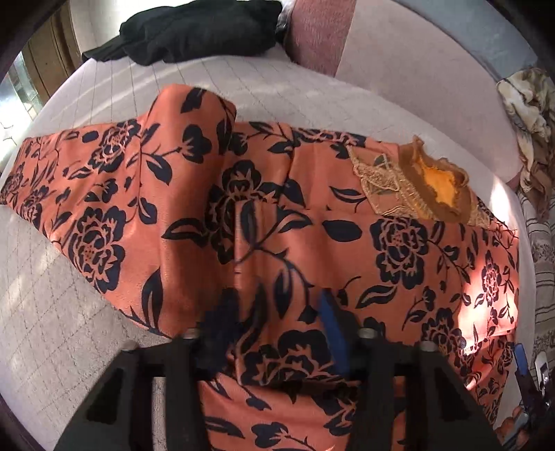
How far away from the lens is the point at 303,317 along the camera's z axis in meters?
0.120

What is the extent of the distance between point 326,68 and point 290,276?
37.1cm

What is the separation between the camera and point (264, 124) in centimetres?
17.7

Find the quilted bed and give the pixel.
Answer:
(52,329)

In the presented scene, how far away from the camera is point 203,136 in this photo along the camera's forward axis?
0.121 m

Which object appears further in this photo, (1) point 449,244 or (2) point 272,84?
(2) point 272,84

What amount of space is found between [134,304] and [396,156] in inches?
10.60

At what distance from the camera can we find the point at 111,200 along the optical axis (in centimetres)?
13.4

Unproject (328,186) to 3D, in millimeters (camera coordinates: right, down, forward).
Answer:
(43, -44, 172)

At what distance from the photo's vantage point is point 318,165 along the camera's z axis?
0.176m

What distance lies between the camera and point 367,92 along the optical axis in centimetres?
28.3

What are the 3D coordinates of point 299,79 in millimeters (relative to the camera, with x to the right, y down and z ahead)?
(34, -235, 249)

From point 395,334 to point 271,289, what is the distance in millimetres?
105

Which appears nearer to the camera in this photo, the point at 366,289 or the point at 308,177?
the point at 366,289

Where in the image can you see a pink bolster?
(318,30)

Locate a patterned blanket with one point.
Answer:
(530, 115)

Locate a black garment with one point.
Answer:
(202,30)

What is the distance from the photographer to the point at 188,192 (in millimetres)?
113

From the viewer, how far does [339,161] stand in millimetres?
181

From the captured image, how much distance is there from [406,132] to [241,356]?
0.347 meters

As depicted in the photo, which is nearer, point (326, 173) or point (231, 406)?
point (231, 406)
